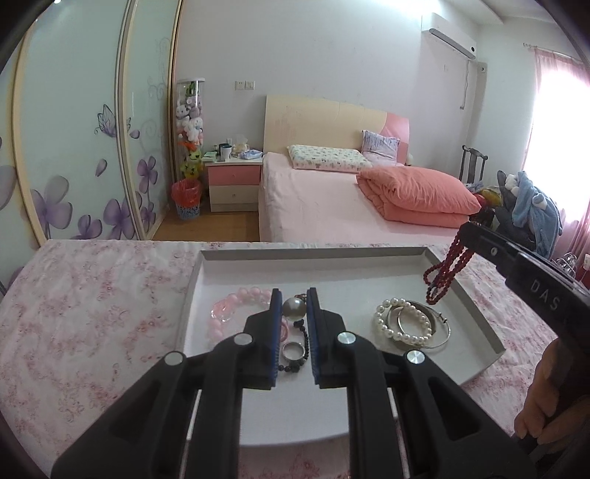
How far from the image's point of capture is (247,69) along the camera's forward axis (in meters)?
1.543

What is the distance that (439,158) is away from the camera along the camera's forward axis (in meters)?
2.286

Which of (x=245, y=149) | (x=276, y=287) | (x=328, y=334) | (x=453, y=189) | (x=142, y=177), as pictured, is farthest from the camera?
(x=245, y=149)

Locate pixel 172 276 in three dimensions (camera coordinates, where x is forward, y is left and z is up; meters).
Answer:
(0.258, 0.156, -0.046)

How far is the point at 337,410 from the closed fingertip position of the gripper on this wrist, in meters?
0.113

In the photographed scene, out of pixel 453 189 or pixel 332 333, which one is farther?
pixel 453 189

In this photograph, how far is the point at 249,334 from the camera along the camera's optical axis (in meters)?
0.076

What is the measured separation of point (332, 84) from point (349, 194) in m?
1.231

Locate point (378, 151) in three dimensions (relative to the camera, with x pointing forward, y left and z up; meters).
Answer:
(1.931, -0.797, 0.843)

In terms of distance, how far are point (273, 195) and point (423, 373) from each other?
4.106 feet

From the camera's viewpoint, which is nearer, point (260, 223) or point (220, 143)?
point (260, 223)

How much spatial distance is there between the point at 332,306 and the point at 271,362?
187mm

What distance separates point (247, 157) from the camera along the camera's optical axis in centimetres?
176.2

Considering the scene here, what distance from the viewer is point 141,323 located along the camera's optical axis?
191mm

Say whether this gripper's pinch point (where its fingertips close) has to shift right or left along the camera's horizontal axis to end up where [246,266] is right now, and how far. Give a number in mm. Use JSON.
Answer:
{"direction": "left", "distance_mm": 57}

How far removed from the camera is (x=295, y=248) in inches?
10.89

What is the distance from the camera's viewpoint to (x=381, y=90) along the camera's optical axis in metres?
1.784

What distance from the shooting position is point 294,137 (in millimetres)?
1899

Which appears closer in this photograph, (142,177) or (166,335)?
(166,335)

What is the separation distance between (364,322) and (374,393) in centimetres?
19.4

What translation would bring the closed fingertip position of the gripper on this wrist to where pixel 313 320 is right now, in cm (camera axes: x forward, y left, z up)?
(-4.0, -0.8, 0.1)

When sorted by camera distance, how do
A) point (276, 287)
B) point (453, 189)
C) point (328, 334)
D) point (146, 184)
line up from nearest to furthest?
point (328, 334)
point (276, 287)
point (453, 189)
point (146, 184)

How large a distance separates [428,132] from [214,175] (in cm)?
235.6

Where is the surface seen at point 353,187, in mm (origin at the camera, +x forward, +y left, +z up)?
(1463, -399, 358)

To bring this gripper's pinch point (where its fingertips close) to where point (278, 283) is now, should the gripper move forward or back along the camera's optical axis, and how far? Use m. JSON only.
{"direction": "forward", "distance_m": 0.136}

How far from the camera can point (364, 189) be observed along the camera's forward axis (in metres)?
1.396

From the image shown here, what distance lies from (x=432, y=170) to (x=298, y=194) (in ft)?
2.935
